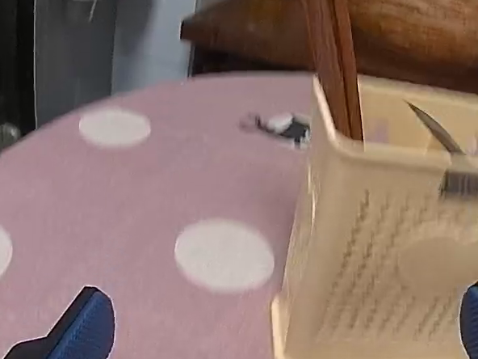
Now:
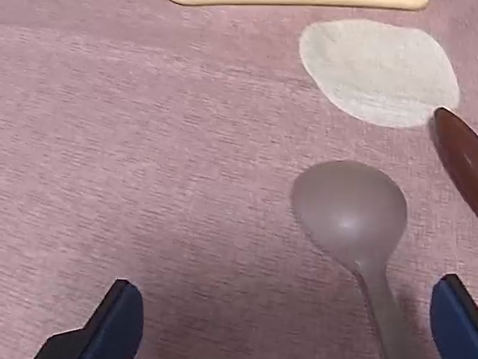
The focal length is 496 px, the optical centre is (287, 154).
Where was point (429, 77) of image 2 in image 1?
out of view
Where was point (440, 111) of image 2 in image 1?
out of view
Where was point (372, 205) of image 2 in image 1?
out of view
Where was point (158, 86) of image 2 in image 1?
out of view
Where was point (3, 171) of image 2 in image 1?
out of view
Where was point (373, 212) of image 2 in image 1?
out of view
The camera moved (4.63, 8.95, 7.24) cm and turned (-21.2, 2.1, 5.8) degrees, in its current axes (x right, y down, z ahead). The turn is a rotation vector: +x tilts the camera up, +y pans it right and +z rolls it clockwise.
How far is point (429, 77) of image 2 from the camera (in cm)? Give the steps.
In image 1: out of view, so can't triangulate
Estimated depth: about 20.5 cm
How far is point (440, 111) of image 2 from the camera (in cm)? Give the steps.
In image 1: out of view, so can't triangulate
Estimated depth: about 17.9 cm
